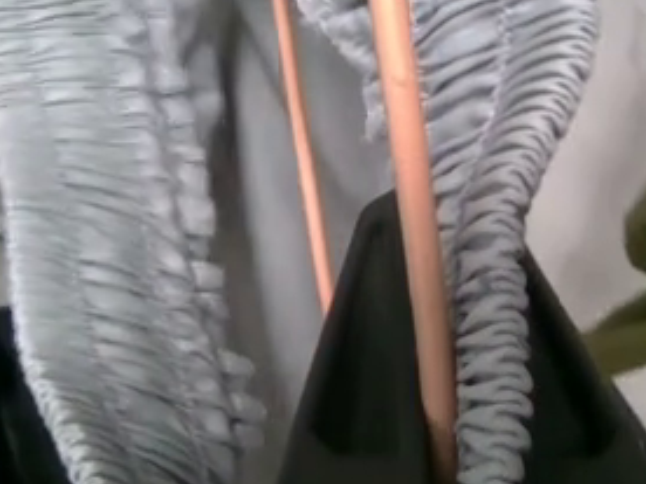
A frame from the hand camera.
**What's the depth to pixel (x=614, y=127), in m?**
approximately 1.39m

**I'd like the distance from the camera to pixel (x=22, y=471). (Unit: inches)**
approximately 32in

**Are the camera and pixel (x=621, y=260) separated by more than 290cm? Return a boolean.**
false

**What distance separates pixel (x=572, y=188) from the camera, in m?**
approximately 1.33m

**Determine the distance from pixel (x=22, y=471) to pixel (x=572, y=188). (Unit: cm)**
approximately 98cm

